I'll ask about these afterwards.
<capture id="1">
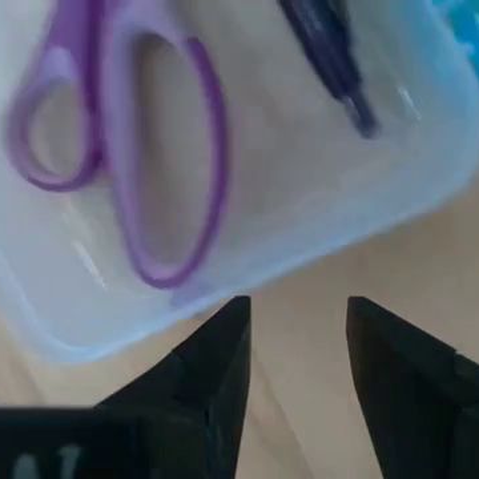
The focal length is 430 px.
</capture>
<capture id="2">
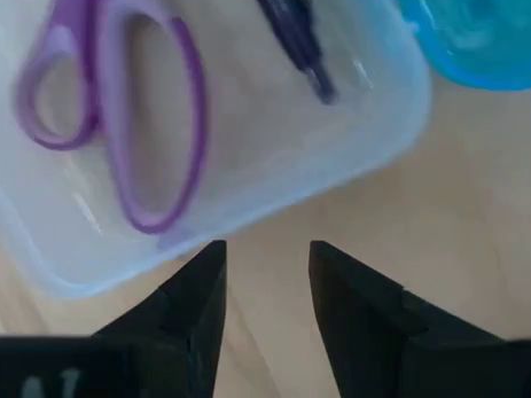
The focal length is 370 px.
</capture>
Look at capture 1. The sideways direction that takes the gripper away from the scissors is right.
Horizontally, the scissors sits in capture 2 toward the left.
